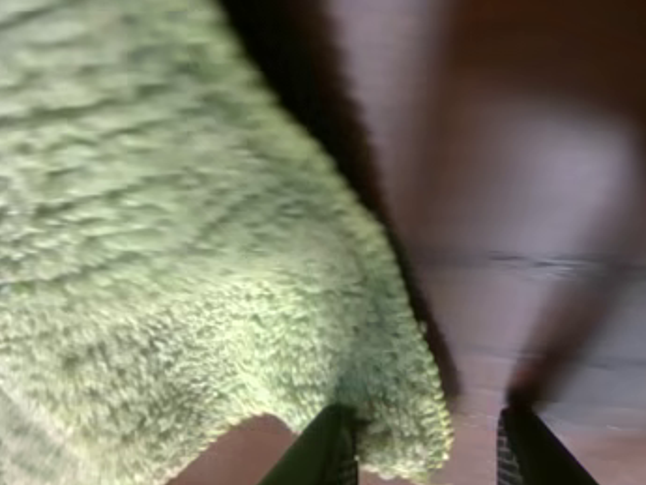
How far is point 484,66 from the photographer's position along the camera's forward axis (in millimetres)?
48

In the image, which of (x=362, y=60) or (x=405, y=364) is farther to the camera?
(x=405, y=364)

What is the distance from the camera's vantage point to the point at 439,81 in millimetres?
50

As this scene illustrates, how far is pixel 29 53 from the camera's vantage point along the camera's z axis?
0.067 m

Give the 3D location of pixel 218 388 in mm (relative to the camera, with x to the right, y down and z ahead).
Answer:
(-17, 25, 110)

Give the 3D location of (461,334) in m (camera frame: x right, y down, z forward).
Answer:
(0.018, 0.012, 0.078)

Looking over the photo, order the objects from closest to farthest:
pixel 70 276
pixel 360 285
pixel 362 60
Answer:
1. pixel 362 60
2. pixel 360 285
3. pixel 70 276

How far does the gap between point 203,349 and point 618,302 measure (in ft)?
0.213

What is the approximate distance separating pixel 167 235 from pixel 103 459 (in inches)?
2.94

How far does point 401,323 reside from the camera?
0.079m

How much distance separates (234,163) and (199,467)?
13.1 cm

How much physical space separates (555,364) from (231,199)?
0.149 feet

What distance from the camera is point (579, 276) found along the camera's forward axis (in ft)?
0.202

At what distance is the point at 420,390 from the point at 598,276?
3.4 centimetres

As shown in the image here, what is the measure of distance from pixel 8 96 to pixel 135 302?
3.5 centimetres

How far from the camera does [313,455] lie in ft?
0.250

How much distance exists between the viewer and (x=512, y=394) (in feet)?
0.281

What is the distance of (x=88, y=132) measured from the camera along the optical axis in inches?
2.87

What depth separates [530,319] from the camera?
2.77 inches

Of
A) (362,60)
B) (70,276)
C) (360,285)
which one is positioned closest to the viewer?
(362,60)

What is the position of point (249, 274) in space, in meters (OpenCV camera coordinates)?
(-0.009, 0.004, 0.082)

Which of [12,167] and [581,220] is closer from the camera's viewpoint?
[581,220]
